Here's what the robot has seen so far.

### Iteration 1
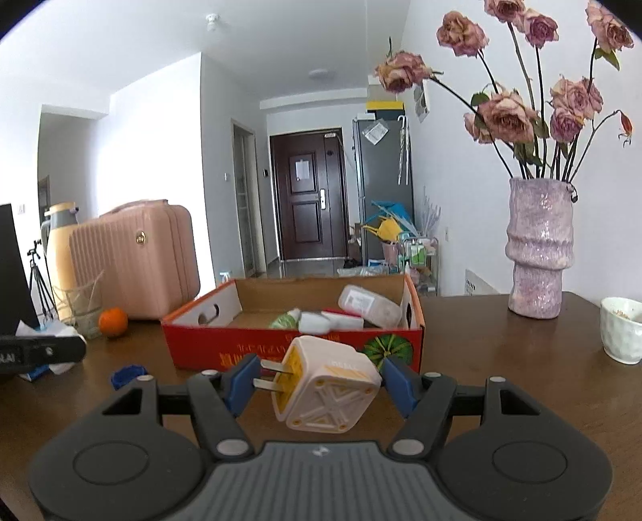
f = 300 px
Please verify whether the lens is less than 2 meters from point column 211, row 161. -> no

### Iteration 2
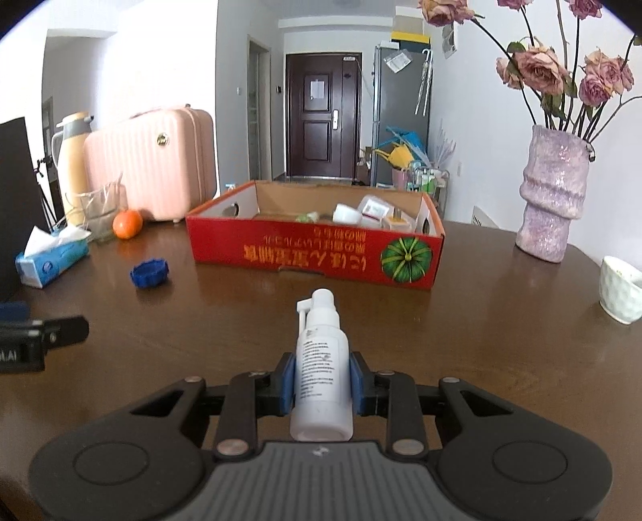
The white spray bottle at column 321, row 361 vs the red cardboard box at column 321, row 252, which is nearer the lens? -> the white spray bottle
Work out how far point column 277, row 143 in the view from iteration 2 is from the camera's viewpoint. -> 4.0 meters
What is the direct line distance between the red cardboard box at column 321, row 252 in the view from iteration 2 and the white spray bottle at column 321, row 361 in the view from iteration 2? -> 0.2 meters
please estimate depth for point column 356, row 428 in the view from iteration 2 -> 0.2 meters
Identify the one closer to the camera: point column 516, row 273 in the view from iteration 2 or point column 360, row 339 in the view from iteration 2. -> point column 360, row 339 in the view from iteration 2
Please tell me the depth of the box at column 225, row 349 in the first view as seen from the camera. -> 0.3 meters
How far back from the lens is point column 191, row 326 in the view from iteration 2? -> 0.3 meters
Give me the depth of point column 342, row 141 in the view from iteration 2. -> 4.2 meters
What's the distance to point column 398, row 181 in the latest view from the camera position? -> 2.4 meters
